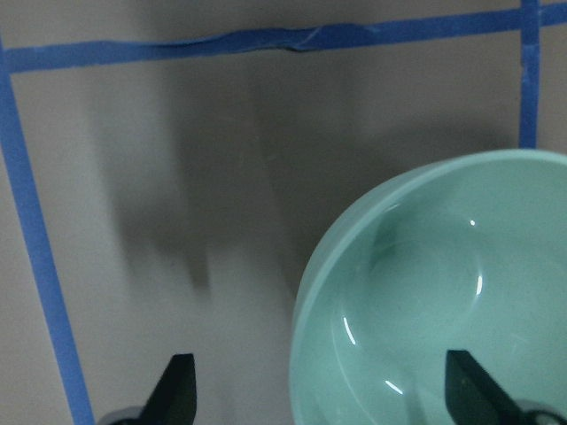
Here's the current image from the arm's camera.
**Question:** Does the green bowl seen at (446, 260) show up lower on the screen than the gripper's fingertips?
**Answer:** no

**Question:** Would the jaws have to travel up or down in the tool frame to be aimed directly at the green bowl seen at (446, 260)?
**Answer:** up

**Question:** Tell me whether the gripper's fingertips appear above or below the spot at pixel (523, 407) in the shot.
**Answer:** above

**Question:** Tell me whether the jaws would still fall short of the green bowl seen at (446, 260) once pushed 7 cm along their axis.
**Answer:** no

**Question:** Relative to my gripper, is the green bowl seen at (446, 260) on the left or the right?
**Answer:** right

